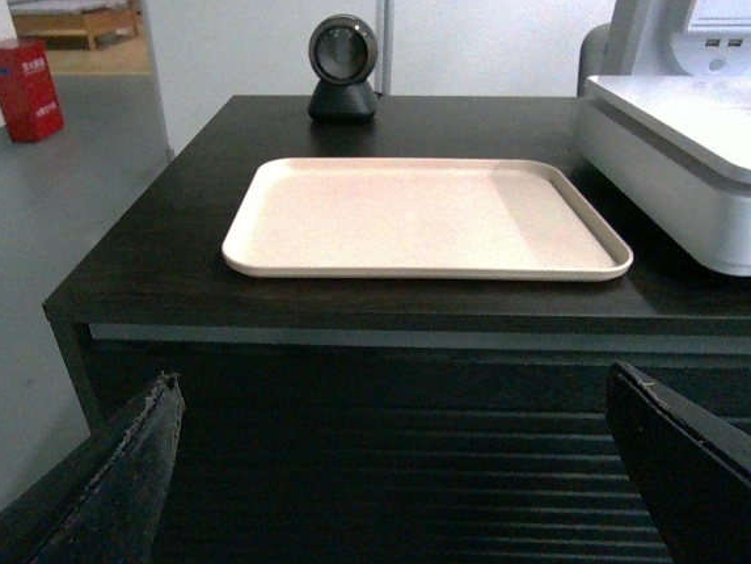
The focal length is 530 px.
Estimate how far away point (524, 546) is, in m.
0.462
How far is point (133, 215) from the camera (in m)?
0.486
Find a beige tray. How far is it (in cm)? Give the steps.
Position in the image: (431, 218)
Opposite edges: (237, 216), (603, 221)
Span in the image = √((603 − 237)² + (221 − 216)²) = 366 px
True span ≈ 30.5 cm
Depth = focal length × true span ÷ span in the image = 530 × 30.5 ÷ 366 = 44.2 cm
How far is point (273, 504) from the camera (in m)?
0.442
